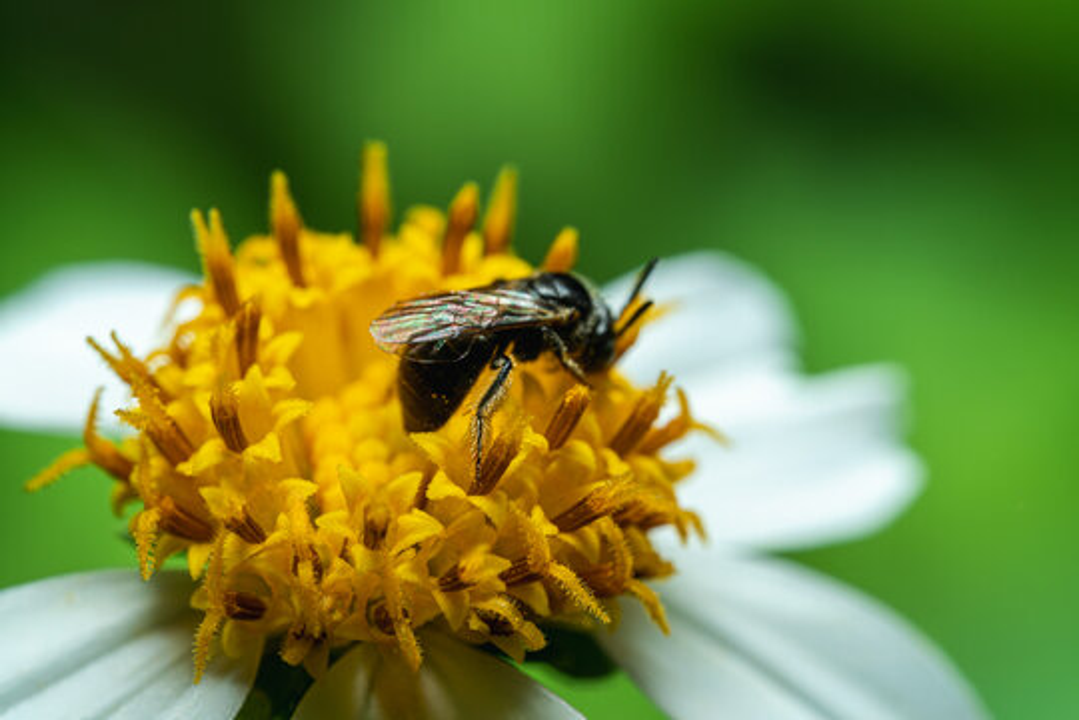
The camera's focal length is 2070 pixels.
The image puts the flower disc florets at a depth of 3.8 cm.
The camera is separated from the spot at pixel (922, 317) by 6.2 cm.
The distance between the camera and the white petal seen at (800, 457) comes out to 4.7 cm.
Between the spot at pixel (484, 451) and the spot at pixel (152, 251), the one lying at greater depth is the spot at pixel (152, 251).
